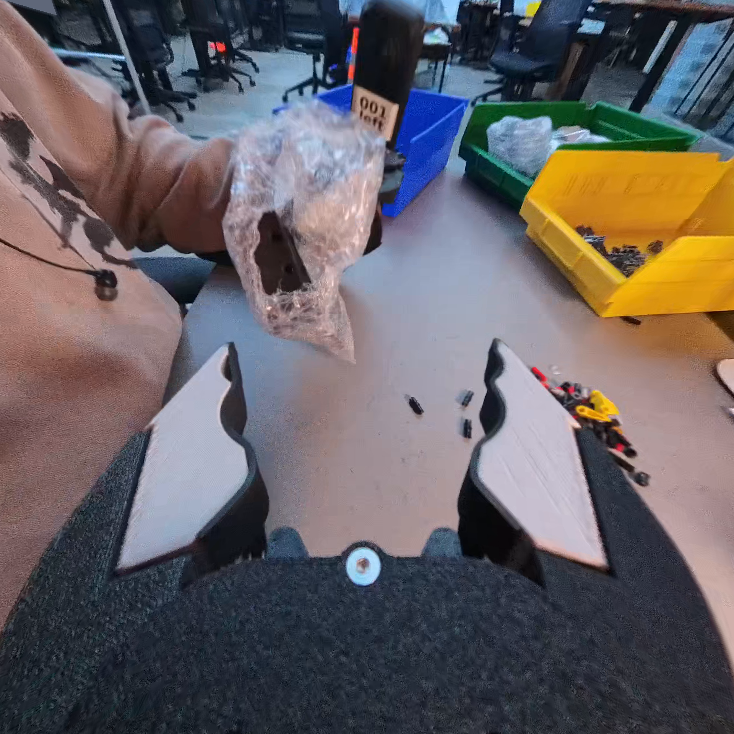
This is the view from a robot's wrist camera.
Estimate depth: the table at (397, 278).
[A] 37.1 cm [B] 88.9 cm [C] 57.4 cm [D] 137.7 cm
A
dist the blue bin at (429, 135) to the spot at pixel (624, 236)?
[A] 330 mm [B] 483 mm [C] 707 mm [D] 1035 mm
A
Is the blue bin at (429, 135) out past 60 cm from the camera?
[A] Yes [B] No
B
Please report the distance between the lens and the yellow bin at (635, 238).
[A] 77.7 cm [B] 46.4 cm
B
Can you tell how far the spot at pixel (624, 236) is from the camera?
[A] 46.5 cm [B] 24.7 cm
A
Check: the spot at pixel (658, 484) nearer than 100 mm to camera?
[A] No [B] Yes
A
